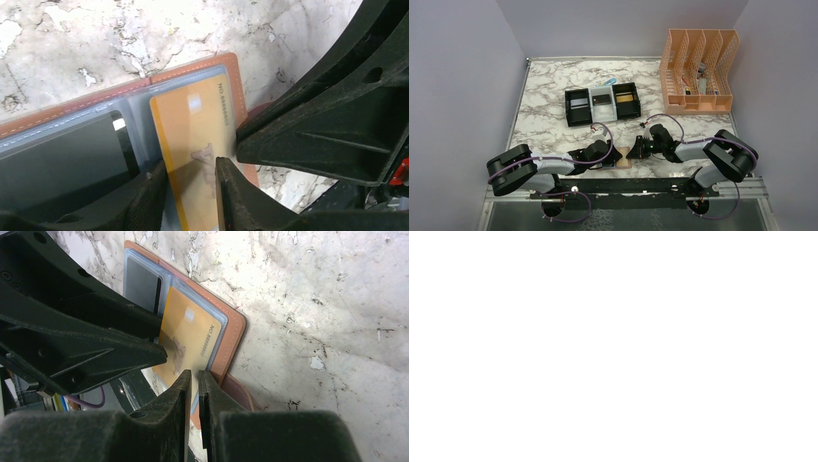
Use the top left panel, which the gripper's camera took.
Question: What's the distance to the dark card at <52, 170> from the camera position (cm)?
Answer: 12 centimetres

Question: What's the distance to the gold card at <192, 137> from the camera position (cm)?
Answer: 16 centimetres

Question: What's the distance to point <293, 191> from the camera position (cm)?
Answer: 24 centimetres

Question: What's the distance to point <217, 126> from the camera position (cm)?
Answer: 17 centimetres

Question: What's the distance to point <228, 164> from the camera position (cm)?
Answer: 13 centimetres

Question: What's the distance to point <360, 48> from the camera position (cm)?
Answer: 16 centimetres

